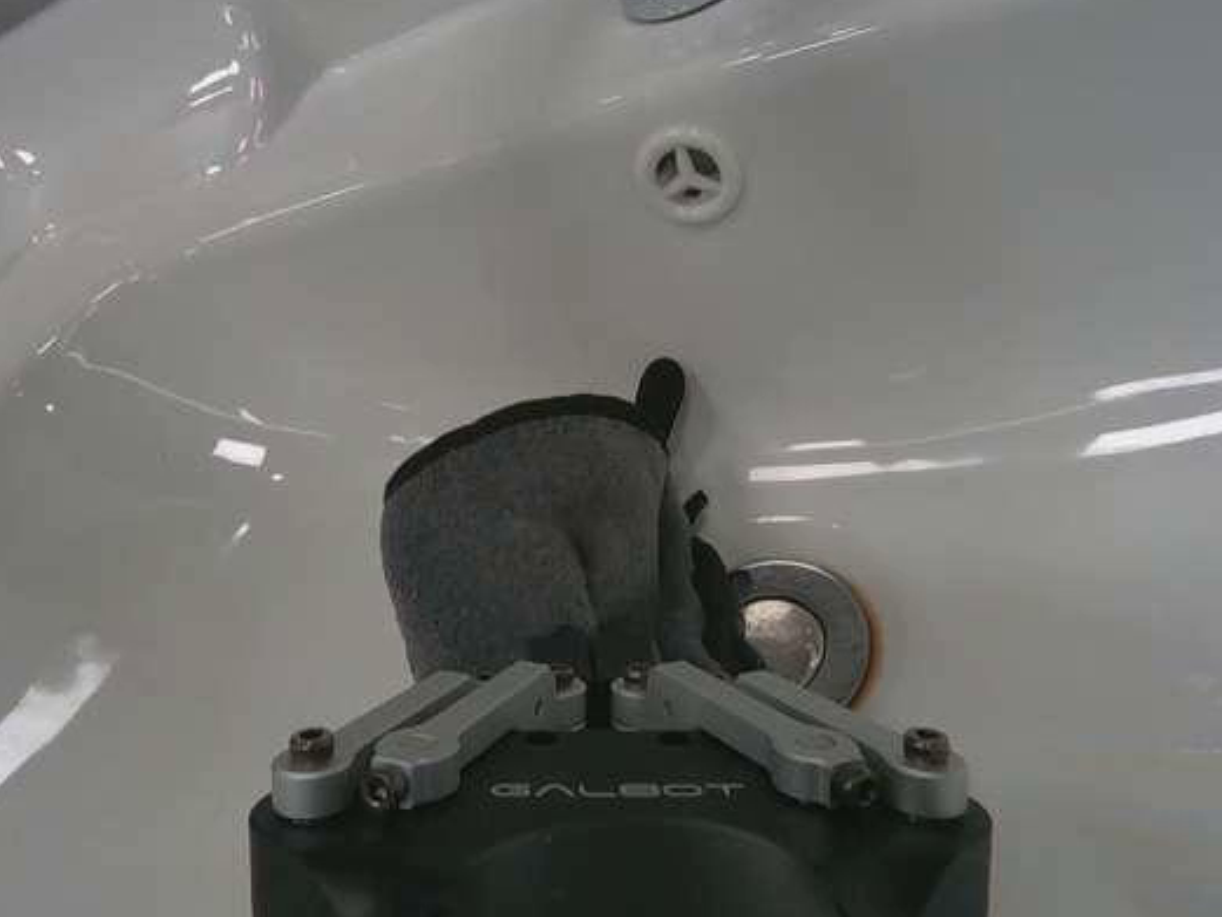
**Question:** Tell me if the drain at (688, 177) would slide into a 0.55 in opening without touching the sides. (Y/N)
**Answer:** N

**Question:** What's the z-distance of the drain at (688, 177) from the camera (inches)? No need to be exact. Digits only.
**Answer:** 10

